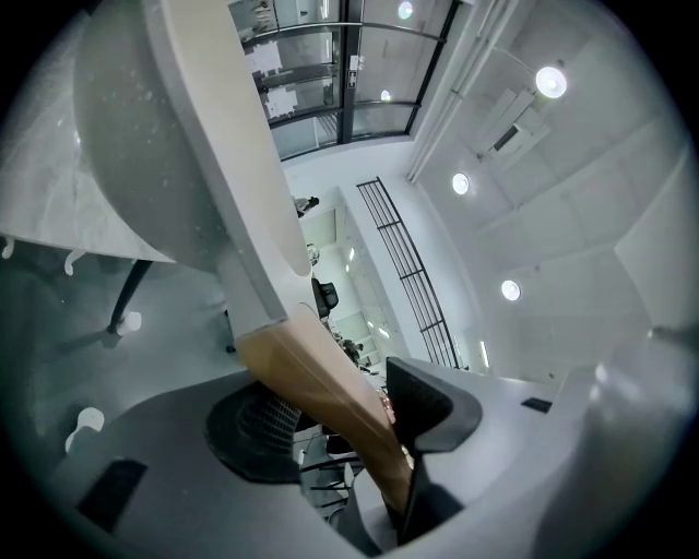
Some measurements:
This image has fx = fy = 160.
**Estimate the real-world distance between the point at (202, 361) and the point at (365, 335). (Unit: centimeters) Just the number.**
715.0

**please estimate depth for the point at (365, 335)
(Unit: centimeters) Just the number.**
742.4

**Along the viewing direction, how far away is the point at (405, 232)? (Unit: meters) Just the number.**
4.039

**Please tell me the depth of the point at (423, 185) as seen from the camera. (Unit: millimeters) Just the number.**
4285

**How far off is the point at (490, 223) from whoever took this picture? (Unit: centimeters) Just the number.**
308.6

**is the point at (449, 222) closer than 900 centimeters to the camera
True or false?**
True.

